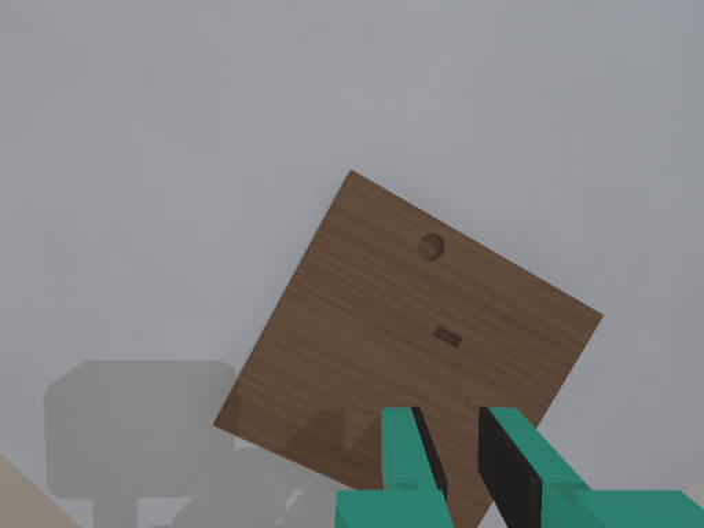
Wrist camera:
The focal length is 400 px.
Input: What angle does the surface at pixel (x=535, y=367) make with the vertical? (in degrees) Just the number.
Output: 90
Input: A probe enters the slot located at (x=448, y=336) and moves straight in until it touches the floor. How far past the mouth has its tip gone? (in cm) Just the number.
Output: 0.8
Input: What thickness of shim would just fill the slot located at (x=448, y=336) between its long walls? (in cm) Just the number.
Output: 0.5
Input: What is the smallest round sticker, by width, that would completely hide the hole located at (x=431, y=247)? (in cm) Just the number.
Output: 1.1
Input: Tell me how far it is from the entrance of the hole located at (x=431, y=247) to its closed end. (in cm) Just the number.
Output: 0.7
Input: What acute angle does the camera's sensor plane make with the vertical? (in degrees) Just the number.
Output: 81
